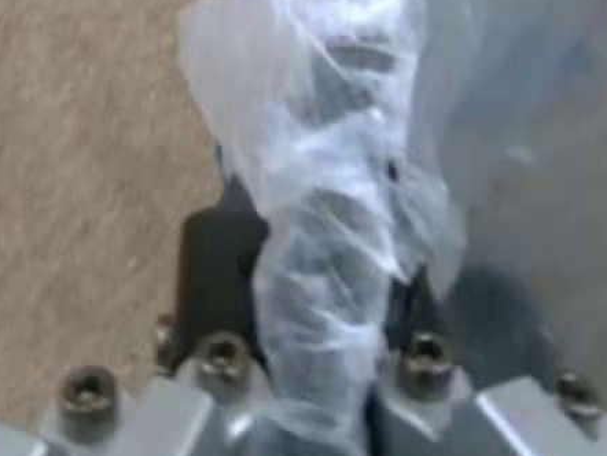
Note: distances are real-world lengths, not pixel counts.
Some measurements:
The Euclidean distance from the spot at <35, 221> to the spot at <24, 298> measures 0.03 meters.
The Euclidean distance from the spot at <55, 188> to the spot at <143, 100> measures 0.06 meters.
In this photo, of the spot at <209, 254> and the spot at <35, 221>, the more distant one is the spot at <35, 221>.
Along the camera's viewing axis, the spot at <143, 100> is 0.36 meters out.
In this image, the depth of the spot at <24, 298> is roughly 0.33 meters.
distance from the spot at <209, 254> to the spot at <4, 319> is roughly 0.25 meters
